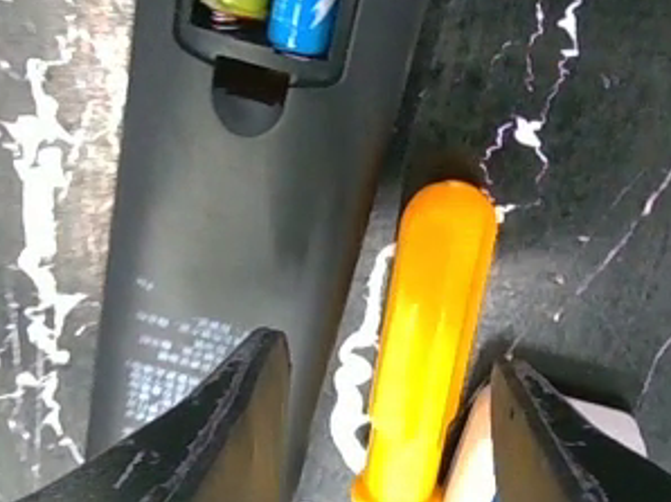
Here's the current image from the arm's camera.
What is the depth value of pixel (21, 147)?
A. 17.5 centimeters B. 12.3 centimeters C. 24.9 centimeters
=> A.
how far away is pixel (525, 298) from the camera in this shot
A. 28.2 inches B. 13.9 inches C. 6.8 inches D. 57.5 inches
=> C.
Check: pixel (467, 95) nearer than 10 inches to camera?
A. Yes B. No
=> A.
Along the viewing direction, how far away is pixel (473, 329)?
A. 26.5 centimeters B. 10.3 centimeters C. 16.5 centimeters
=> C.
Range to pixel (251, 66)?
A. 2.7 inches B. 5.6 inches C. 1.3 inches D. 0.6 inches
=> B.
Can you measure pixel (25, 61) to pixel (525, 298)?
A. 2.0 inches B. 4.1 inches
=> B.
